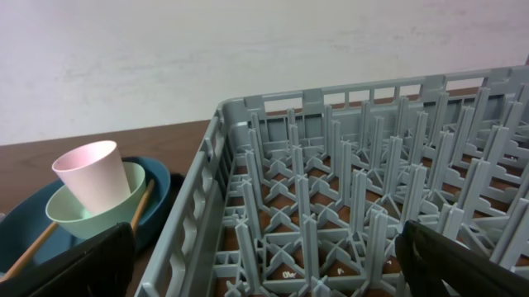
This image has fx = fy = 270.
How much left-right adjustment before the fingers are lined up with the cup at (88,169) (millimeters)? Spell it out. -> Left by two hundred five millimetres
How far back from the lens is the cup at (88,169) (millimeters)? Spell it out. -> Three hundred twelve millimetres
